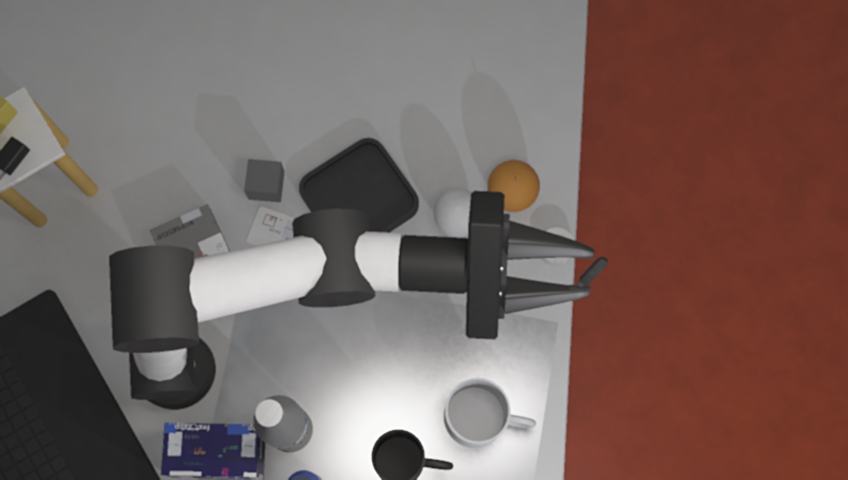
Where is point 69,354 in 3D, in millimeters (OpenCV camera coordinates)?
(-469, 151, 1495)

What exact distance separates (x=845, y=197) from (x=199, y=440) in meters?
1.419

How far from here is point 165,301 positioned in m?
1.029

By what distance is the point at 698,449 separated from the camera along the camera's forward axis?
6.900 ft

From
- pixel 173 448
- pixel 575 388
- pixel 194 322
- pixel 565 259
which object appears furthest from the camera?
pixel 575 388

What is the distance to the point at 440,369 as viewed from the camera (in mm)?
1507

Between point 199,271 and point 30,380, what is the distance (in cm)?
54.2

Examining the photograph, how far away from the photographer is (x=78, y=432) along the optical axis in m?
1.471

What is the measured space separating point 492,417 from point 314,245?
18.22 inches

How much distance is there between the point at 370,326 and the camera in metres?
1.520

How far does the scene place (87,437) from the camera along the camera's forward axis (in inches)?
57.84

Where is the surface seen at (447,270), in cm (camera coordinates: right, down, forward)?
(2.4, 3.1, 114.0)

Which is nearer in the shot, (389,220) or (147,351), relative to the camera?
(147,351)

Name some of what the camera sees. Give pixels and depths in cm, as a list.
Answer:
- mug (402,456): 147.5 cm
- plug (592,271): 115.2 cm

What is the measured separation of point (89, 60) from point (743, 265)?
1.276m

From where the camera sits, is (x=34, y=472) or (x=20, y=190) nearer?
(x=34, y=472)

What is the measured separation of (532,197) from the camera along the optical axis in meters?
1.516

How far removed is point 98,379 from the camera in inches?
58.56
